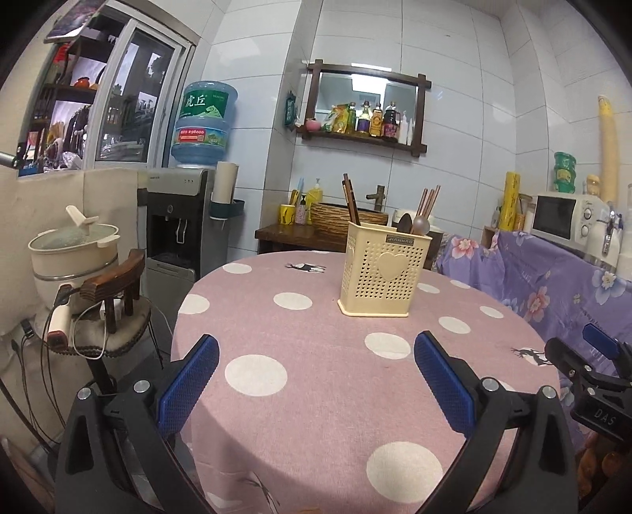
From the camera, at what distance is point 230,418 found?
7.13 inches

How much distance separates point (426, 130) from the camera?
1205 millimetres

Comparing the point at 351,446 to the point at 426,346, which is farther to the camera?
the point at 351,446

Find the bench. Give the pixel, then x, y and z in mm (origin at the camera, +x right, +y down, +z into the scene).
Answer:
(324, 379), at (9, 131, 255)

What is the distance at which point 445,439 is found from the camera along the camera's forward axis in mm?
170

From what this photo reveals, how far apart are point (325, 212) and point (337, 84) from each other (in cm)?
93.0

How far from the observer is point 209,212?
0.908 metres

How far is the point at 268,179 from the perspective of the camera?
3.579ft

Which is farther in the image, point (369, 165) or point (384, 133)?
point (369, 165)

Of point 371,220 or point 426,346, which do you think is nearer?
point 426,346

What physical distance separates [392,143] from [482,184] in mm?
655

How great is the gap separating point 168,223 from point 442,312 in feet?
3.461

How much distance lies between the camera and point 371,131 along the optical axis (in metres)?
1.198

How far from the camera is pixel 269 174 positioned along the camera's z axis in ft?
3.583

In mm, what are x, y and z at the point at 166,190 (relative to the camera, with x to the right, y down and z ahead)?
(-621, -307, 830)

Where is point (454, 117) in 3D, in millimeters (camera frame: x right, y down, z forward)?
(874, -932, 1137)

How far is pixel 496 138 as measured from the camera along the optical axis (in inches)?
43.62

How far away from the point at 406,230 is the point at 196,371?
43.2cm
